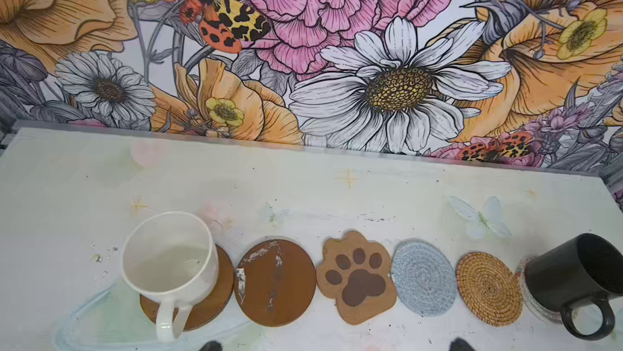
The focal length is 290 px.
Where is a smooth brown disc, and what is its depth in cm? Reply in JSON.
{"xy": [275, 277], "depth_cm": 38.9}
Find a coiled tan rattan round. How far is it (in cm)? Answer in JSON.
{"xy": [486, 280], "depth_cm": 45.2}
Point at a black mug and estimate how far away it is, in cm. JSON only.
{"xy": [579, 274], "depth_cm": 37.7}
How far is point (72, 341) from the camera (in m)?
0.324
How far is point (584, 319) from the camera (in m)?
0.453
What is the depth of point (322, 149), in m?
0.548
